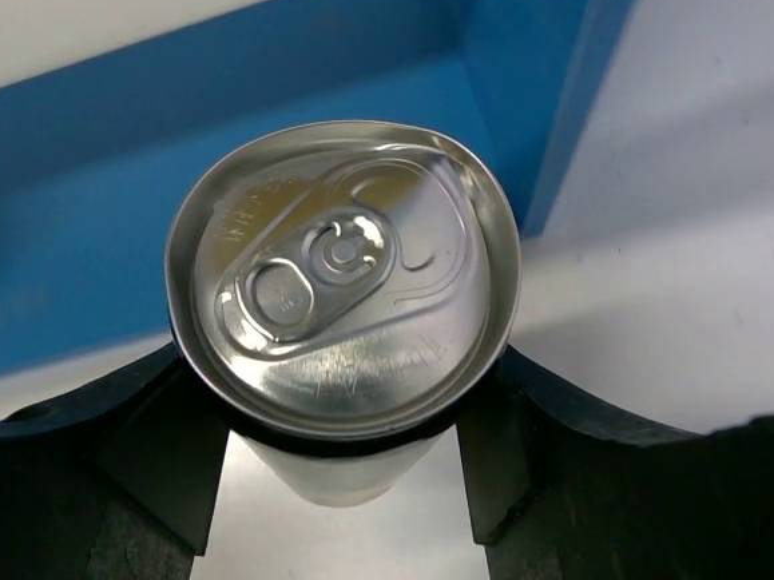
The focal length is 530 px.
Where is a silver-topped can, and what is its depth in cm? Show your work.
Location: (342, 255)
Opposite edges: (225, 402), (472, 155)
Span in the image = √((472 − 225)² + (402 − 155)²) = 349 px
True span ≈ 5.8 cm
Depth = focal length × true span ÷ span in the image = 530 × 5.8 ÷ 349 = 8.8 cm
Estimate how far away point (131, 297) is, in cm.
29.4
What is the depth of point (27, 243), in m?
0.318
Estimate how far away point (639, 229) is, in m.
0.265
